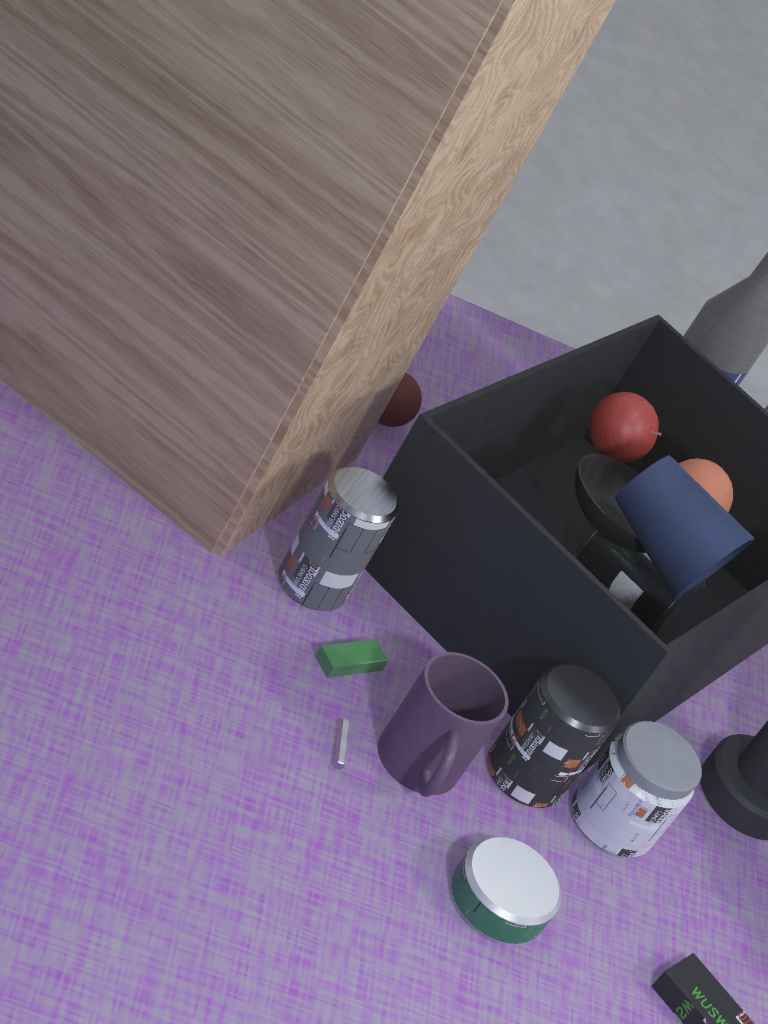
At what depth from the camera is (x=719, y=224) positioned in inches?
160.60

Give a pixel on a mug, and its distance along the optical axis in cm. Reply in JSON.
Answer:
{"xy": [436, 734], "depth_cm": 168.8}

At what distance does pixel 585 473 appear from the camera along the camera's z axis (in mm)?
1975

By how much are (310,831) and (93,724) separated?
0.191 meters

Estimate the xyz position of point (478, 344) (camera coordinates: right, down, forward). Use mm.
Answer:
(102, -180, 2247)

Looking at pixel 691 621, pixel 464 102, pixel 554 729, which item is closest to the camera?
pixel 464 102

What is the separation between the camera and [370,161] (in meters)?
1.590

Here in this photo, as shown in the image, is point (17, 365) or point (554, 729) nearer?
point (554, 729)

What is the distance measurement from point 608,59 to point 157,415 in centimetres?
282.2

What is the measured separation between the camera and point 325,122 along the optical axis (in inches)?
62.85

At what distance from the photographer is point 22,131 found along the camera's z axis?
5.751 ft

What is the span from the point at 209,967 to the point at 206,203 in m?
0.604

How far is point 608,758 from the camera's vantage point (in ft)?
5.729

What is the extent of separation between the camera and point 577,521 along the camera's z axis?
2.089 meters

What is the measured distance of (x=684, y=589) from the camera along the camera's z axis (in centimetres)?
190.9

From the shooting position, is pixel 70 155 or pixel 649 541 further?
pixel 649 541

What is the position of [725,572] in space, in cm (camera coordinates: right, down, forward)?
(34.9, 6.2, 213.3)

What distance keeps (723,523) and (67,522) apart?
57.6cm
